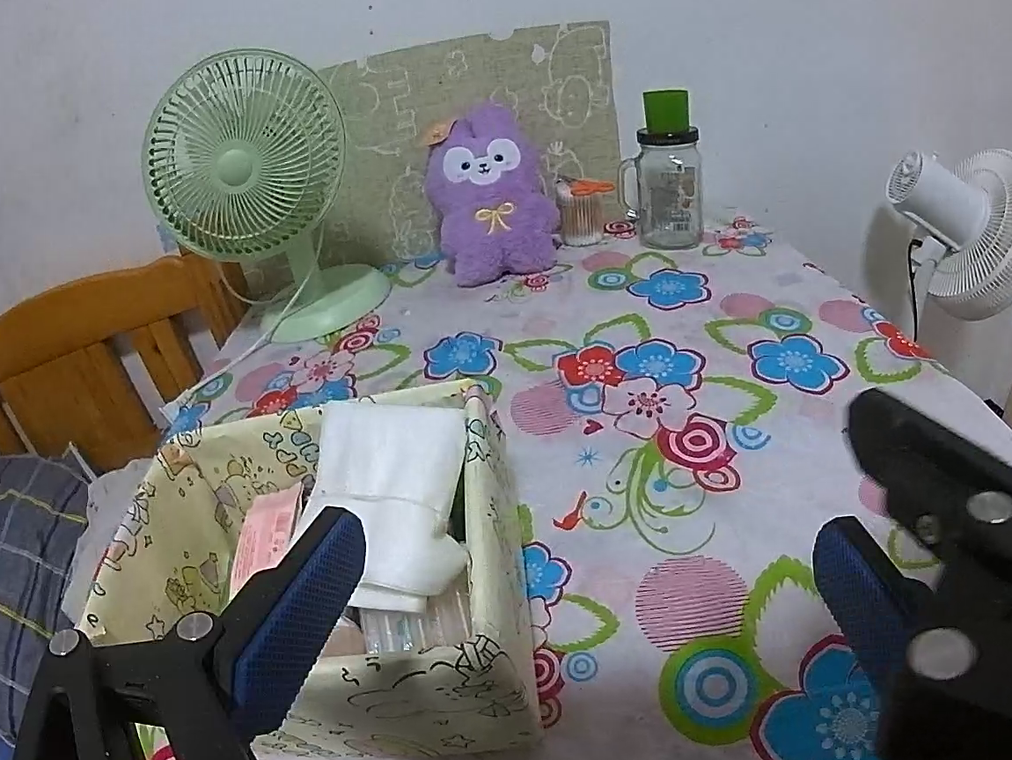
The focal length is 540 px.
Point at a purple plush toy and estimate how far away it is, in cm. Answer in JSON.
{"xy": [484, 173], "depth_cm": 60.0}
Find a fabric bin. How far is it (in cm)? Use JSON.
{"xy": [465, 697], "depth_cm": 15.6}
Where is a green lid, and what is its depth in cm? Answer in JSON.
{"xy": [665, 109], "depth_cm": 57.3}
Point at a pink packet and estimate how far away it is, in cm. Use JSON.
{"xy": [269, 522], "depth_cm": 24.6}
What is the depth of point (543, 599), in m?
0.269
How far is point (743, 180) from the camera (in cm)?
77.8
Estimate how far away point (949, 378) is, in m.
0.379
